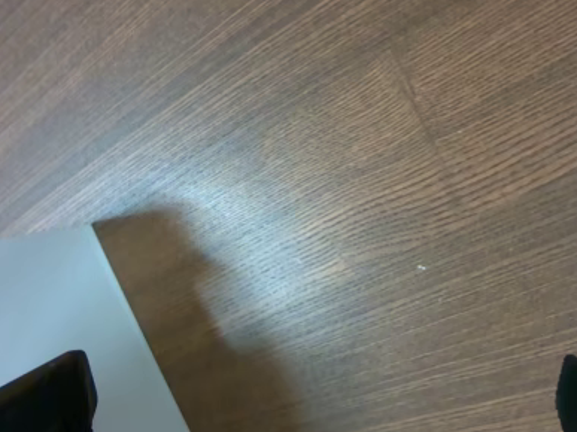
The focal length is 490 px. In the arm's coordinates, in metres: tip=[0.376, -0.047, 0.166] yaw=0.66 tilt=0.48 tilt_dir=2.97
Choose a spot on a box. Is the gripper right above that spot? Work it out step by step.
Box: at (33, 288)
Spot straight below the gripper: (448, 239)
Offset right in the picture ≈ -0.240 m
Offset up in the picture ≈ -0.037 m
Picture right, in the arm's axes = (cos(yaw), sin(yaw)) = (cos(0.66), sin(0.66)) = (0.790, 0.613)
Picture up, in the arm's axes = (-sin(yaw), cos(yaw)) = (-0.613, 0.790)
Move = offset right × picture right + offset up × picture up = -0.240 × (0.790, 0.613) + (-0.037) × (-0.613, 0.790) = (-0.167, -0.176) m
Goal = tip + move = (0.376, -0.047) + (-0.167, -0.176) = (0.209, -0.223) m
Length of the move = √((-0.167)² + (-0.176)²) = 0.243 m
Lined up (within 0.02 m)? 0.243 ≥ 0.02, so no
